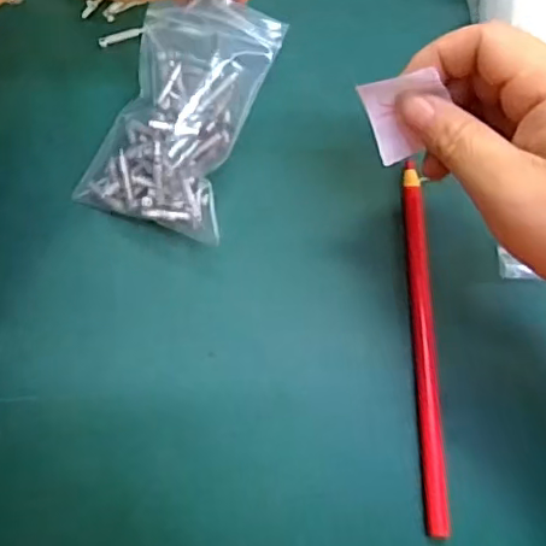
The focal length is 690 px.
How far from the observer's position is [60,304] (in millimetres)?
325

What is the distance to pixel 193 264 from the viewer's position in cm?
33.7

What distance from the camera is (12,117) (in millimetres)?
330

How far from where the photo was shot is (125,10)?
345 mm

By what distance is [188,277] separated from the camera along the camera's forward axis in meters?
0.336

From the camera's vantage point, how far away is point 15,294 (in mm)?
324

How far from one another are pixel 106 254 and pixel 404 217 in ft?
0.491

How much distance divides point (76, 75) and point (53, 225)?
8.0 centimetres

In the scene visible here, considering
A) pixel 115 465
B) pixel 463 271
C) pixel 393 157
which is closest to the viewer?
pixel 393 157

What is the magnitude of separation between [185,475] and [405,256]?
14.6cm

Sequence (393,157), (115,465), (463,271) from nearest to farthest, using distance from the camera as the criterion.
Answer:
(393,157)
(115,465)
(463,271)

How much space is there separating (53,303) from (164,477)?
0.092 metres

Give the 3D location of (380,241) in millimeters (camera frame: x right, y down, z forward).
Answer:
(53, -18, 355)

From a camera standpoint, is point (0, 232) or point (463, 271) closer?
point (0, 232)

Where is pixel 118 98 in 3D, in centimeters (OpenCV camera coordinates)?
(-7.9, -8.9, 33.7)

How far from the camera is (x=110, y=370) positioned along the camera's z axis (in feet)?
1.070

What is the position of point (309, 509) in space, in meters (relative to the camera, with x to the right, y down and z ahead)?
(0.014, 0.100, 0.334)

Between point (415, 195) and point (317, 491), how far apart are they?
0.145 metres

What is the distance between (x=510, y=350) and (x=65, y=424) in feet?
0.704

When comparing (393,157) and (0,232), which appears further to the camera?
(0,232)

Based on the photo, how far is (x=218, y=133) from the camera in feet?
1.054

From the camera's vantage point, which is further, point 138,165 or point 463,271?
point 463,271

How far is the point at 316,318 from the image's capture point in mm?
347
